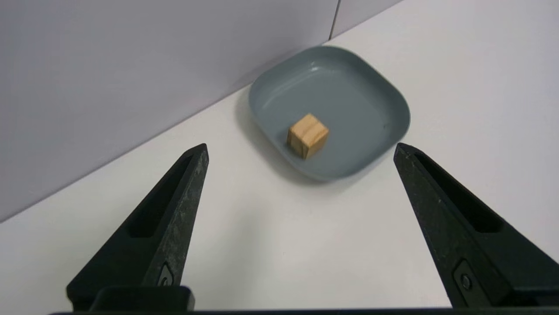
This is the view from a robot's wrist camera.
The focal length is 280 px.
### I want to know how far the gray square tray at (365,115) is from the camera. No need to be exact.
around 11 inches

